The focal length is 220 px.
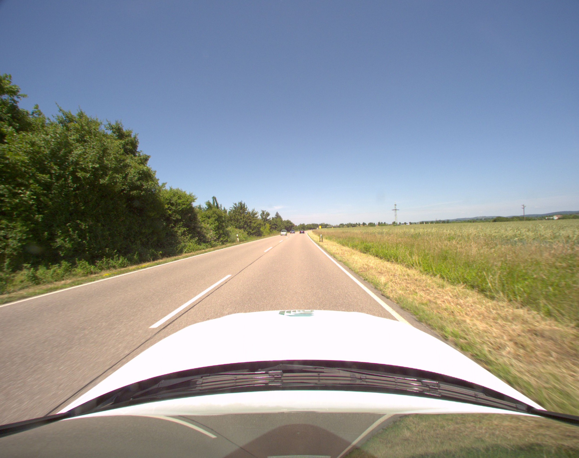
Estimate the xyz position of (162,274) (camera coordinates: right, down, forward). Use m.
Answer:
(-4.74, 1.65, 7.85)

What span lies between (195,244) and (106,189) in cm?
876

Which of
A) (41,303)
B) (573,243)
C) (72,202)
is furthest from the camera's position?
(72,202)

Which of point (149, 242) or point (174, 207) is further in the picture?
point (174, 207)

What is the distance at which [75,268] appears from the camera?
9.04m

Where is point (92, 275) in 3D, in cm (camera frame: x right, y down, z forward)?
(-809, 191, 871)

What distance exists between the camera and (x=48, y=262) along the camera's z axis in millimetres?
8726

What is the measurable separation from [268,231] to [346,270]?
205ft

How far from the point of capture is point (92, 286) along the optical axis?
249 inches

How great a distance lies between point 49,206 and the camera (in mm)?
8409

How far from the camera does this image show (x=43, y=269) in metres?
8.08

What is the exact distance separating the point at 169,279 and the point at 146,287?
97cm

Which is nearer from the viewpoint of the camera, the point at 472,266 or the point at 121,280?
the point at 472,266

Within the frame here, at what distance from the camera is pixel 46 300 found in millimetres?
5026

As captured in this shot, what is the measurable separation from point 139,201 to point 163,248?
12.1ft

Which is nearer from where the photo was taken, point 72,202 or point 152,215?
point 72,202

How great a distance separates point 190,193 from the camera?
1954cm

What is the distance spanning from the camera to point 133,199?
14.0m

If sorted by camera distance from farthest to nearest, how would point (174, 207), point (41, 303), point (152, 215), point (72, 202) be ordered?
1. point (174, 207)
2. point (152, 215)
3. point (72, 202)
4. point (41, 303)

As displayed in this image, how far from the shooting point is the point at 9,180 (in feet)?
25.6

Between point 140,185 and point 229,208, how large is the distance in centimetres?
3162

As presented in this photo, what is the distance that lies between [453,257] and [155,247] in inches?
713

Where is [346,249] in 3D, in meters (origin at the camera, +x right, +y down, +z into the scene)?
(3.75, 1.56, 15.46)
